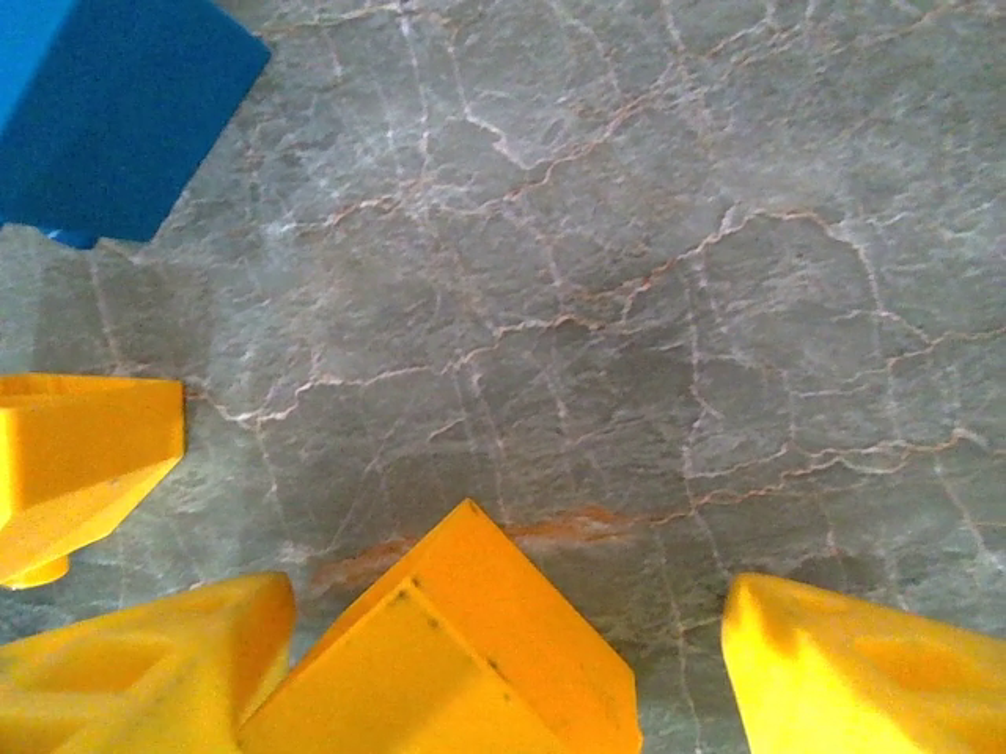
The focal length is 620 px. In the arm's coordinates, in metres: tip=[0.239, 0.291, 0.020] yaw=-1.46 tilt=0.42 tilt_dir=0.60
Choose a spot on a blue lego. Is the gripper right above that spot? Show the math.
Blue lego: pixel (120, 90)
Where the gripper would land: (511, 602)
Offset right in the image ~ -0.048 m
Offset up in the image ~ 0.073 m
Image right, in the arm's axes = (cos(yaw), sin(yaw)) = (cos(-1.46), sin(-1.46)) = (0.111, -0.994)
Image up, in the arm's axes = (-sin(yaw), cos(yaw)) = (0.994, 0.111)
Move = offset right * image right + offset up * image up = -0.048 * (0.111, -0.994) + 0.073 * (0.994, 0.111) = (0.067, 0.056) m
Goal = tip + move = (0.239, 0.291) + (0.067, 0.056) = (0.306, 0.347) m
Length of the move = sqrt(0.067**2 + 0.056**2) = 0.087 m
Lined up (within 0.02 m)? 0.087 >= 0.02, so no
